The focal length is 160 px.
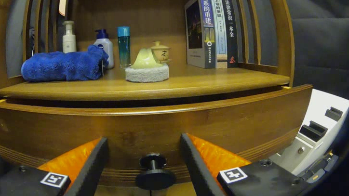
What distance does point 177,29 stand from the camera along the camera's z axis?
534mm

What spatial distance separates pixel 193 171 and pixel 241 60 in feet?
1.308

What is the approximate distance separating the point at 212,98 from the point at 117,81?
0.166 metres

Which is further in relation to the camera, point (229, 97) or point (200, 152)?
point (229, 97)

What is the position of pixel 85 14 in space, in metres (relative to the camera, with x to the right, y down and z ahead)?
(-0.315, -0.351, 0.433)

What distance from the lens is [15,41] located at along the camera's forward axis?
0.573 m

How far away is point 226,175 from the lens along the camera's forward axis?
79 millimetres

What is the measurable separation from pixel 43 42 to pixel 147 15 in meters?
0.376

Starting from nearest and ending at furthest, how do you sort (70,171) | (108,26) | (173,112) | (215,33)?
(70,171) → (173,112) → (215,33) → (108,26)

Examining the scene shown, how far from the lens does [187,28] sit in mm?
525

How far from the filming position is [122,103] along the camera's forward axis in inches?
8.19

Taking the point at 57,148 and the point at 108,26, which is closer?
the point at 57,148

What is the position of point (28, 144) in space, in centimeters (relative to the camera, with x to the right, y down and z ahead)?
(-18.3, 8.4, 13.2)

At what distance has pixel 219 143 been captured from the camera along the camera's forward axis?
18.1 centimetres

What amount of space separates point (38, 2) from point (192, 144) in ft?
1.600

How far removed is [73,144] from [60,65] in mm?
182

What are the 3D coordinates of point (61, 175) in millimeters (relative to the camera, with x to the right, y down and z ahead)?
(-61, 57, 64)

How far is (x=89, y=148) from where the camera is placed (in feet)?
0.396

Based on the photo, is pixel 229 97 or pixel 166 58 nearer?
pixel 229 97

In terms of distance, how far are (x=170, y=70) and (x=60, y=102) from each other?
0.284m

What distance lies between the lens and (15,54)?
0.597 metres

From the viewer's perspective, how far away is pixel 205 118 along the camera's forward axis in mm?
163

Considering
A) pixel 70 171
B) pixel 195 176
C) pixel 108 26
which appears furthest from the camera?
pixel 108 26
